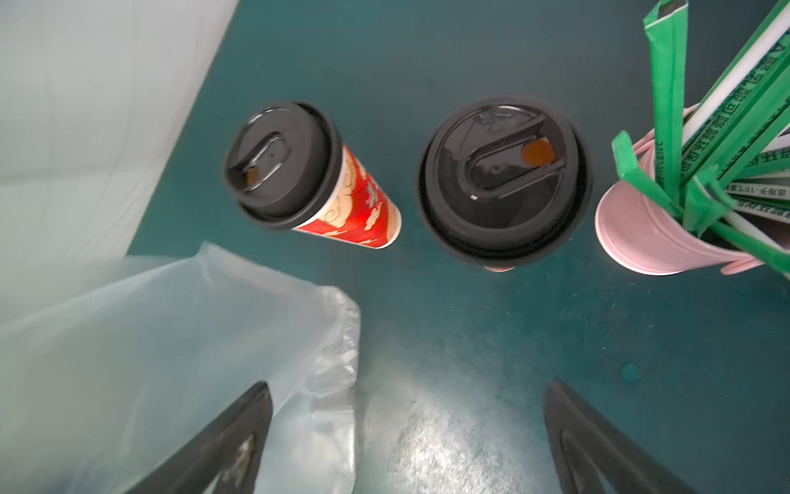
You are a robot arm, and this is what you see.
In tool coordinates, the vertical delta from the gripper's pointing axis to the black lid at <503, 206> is 1.7 inches up.
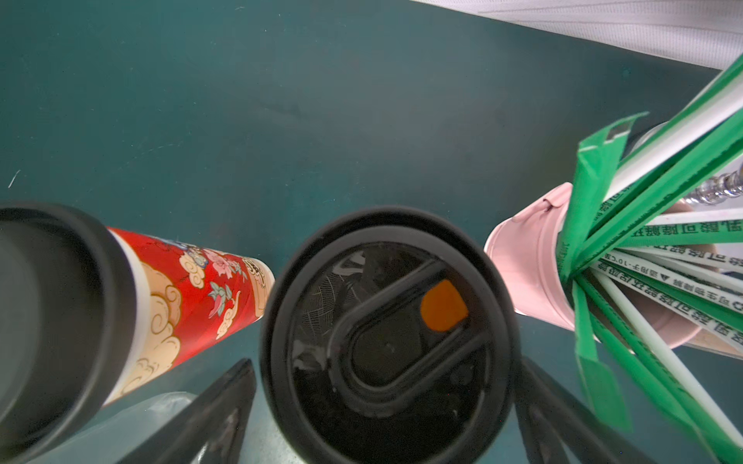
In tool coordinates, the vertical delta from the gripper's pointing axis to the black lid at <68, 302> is 1.1 inches up.
